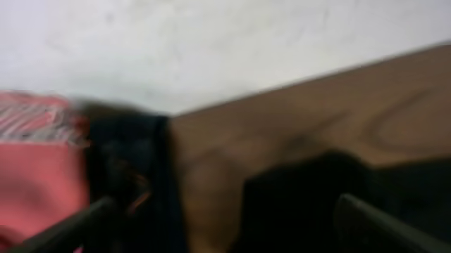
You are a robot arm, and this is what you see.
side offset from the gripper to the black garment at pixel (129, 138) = Left by 103 mm
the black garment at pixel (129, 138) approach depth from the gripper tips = 140 mm
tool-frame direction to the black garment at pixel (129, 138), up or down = Down
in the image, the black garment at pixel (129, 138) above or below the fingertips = Above
